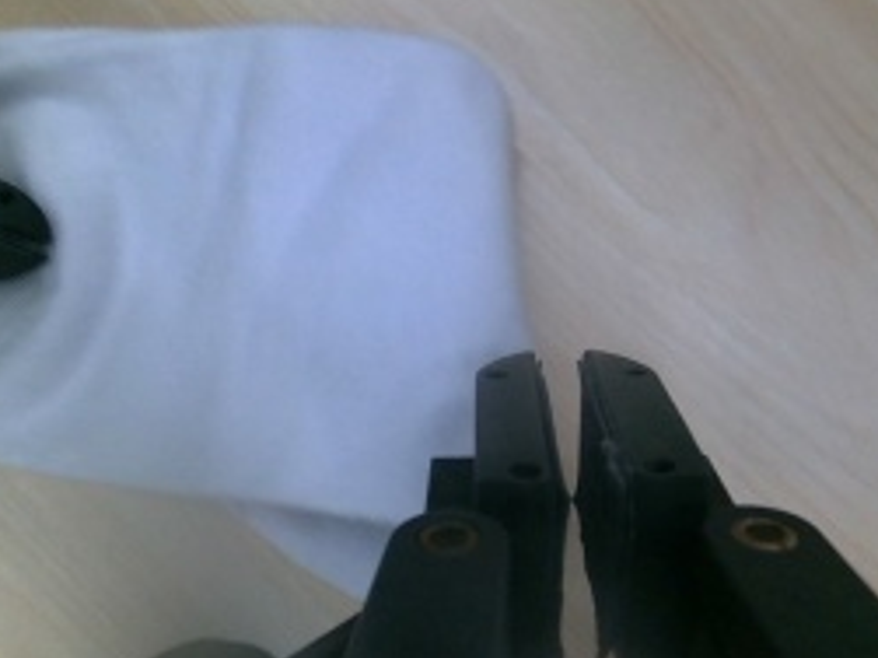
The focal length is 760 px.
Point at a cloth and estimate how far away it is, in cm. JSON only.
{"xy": [260, 215], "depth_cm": 14.5}
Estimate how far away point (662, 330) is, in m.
0.15
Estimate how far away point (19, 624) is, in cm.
16.3
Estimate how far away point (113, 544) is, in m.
0.16
